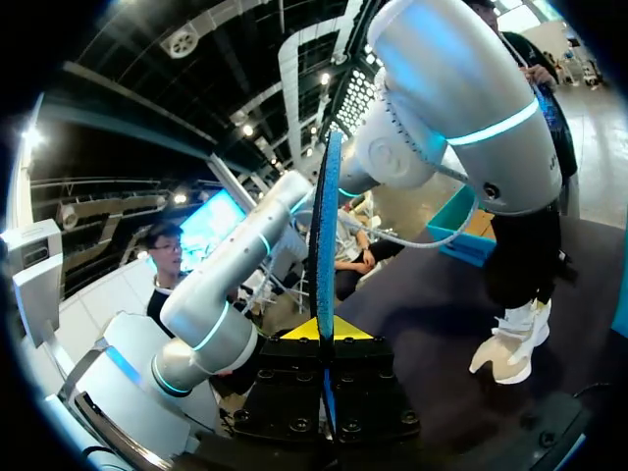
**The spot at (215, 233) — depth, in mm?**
1677mm

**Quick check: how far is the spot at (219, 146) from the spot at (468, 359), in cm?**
710.6cm

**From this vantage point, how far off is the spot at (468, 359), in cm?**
35.9cm

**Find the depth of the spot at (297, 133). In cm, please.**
667.7cm

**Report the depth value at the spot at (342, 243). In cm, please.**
186.0cm

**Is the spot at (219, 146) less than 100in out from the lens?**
Nope

